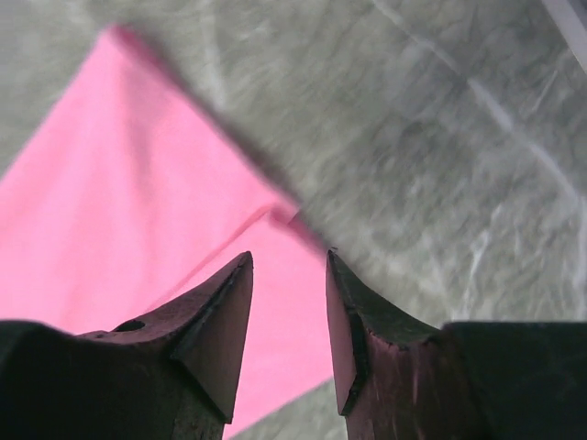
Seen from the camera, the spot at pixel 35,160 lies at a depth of 8.0in.
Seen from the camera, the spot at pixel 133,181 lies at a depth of 7.9in.
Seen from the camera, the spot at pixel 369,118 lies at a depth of 7.0in.
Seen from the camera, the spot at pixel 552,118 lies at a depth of 6.7in.
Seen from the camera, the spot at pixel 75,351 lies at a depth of 1.6in.
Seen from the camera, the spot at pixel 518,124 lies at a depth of 6.7in.
